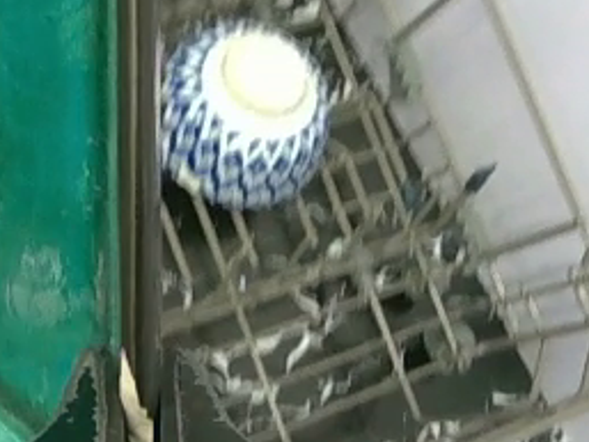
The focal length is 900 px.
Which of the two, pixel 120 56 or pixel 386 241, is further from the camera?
pixel 386 241

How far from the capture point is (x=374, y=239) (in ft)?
1.989

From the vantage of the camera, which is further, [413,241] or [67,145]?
[413,241]

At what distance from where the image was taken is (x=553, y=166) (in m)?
0.534

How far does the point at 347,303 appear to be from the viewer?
1.972ft

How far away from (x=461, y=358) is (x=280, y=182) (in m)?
0.186

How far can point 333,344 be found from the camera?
1.950 ft

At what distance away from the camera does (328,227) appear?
2.015ft

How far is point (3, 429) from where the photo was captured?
20.1 cm

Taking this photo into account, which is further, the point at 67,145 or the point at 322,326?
the point at 322,326

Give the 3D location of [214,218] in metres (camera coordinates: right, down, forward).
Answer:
(-0.053, -0.001, 0.581)

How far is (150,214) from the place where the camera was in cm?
11.9

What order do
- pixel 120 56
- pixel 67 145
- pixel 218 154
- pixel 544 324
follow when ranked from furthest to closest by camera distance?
pixel 544 324 > pixel 218 154 > pixel 67 145 > pixel 120 56

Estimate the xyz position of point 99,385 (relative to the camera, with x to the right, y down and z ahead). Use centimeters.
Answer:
(-2.6, 2.2, 11.8)

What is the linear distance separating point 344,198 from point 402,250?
0.052 meters

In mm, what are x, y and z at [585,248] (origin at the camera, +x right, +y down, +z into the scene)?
(159, 16, 529)

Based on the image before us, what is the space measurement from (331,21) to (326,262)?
0.169 meters

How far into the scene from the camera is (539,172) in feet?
1.794

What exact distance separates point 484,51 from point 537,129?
0.056m

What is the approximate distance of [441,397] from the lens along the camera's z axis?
24.33 inches

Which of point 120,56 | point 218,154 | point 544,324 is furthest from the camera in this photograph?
point 544,324

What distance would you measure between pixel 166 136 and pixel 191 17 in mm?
131

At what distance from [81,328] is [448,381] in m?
0.492
